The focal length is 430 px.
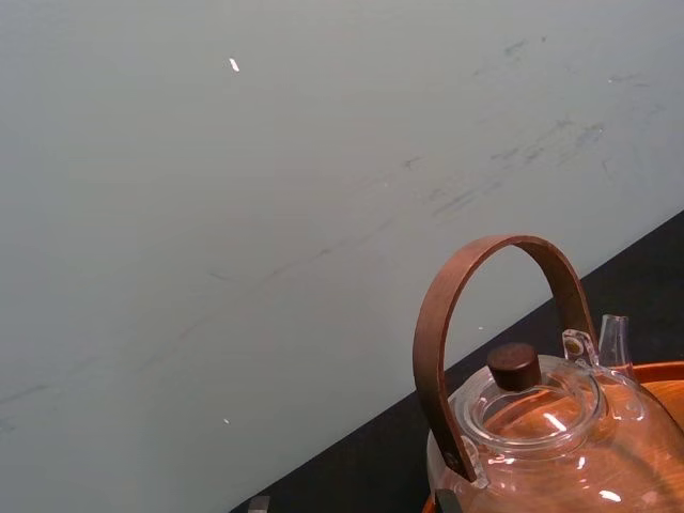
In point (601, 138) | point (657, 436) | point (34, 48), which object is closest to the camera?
point (657, 436)

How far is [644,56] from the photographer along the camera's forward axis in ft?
1.567

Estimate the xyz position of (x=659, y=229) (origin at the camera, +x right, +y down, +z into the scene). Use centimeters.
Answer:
(39.0, -3.4, 52.1)

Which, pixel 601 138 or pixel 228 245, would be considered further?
pixel 601 138

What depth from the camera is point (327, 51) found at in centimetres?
37.5

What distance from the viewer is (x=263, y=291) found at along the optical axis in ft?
1.297

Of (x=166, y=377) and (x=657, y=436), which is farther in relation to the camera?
(x=166, y=377)

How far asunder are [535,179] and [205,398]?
40.9 centimetres

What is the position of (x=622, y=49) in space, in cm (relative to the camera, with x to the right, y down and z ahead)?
(30.6, -22.9, 46.4)

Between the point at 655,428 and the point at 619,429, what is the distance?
0.018 metres

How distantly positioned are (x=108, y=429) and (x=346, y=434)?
8.92 inches

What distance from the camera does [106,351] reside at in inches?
14.56

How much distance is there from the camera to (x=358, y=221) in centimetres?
40.9

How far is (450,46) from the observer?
406 millimetres

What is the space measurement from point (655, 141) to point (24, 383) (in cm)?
71.0

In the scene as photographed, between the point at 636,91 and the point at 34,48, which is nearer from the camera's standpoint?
the point at 34,48

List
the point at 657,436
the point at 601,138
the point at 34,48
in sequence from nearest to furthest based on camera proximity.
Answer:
1. the point at 657,436
2. the point at 34,48
3. the point at 601,138

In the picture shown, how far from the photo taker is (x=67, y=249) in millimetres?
349

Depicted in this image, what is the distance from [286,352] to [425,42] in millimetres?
324

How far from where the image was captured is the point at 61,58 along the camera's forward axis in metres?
0.325

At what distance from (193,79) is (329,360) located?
0.285 m

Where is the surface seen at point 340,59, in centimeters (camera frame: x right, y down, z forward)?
(-0.5, -17.7, 37.9)

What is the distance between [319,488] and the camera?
0.390m
